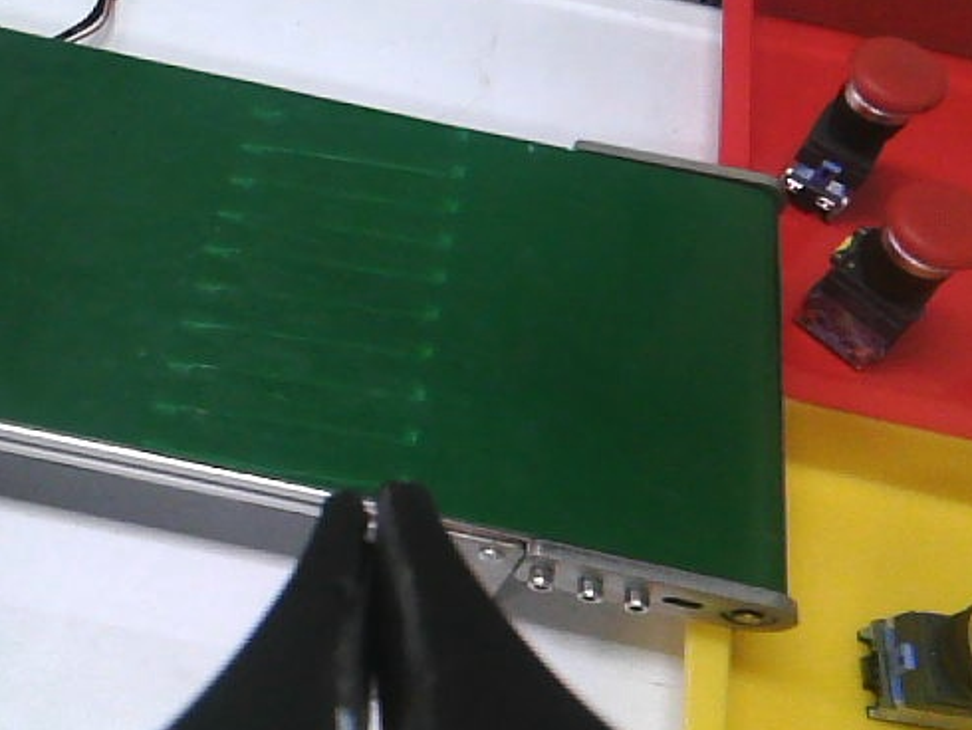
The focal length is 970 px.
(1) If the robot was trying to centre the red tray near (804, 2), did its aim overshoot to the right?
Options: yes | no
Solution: no
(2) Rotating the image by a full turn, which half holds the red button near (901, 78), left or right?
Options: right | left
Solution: right
